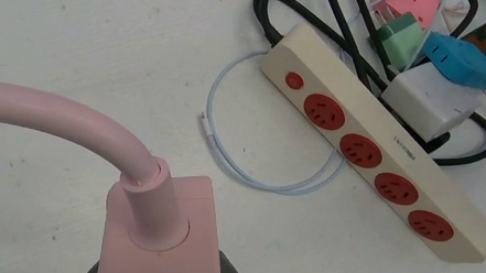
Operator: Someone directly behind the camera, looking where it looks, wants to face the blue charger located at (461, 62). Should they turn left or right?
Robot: right
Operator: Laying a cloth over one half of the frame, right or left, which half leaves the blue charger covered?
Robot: right
